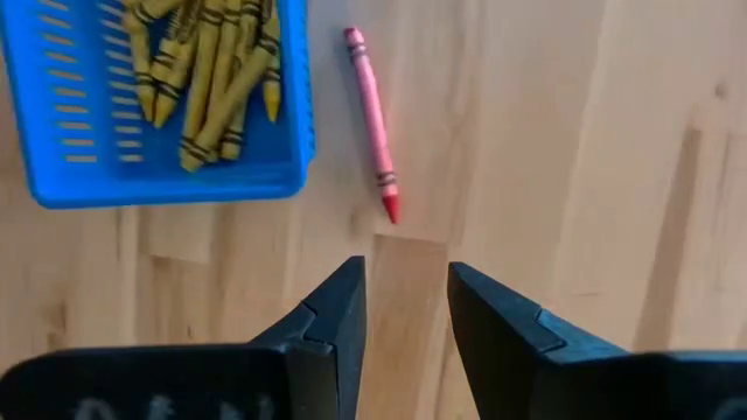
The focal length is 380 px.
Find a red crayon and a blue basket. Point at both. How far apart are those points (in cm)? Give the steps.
Red crayon: at (354, 36), depth ≈ 17.7 cm
Blue basket: at (102, 159), depth ≈ 17.1 cm
Gap across the image ≈ 12.9 cm
Depth gap = 17.7 − 17.1 = 0.6 cm
Straight-line distance = √(gap across the image² + depth gap²) = √(12.9² + 0.6²) = 12.9 cm
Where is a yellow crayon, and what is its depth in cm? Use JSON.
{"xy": [195, 155], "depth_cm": 18.3}
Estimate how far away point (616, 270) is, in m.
0.180
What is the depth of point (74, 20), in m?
0.165
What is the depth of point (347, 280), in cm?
8.7
